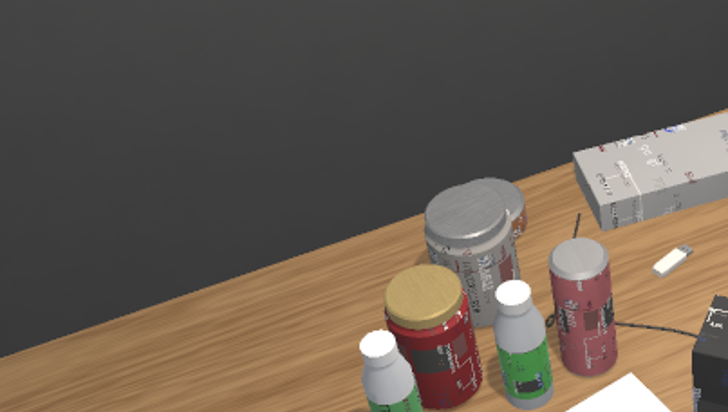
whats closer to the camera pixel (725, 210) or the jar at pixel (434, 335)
The jar at pixel (434, 335).
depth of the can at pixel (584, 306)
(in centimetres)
102 centimeters.
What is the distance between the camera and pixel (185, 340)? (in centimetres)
124 centimeters.
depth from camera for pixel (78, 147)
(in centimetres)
136 centimeters.
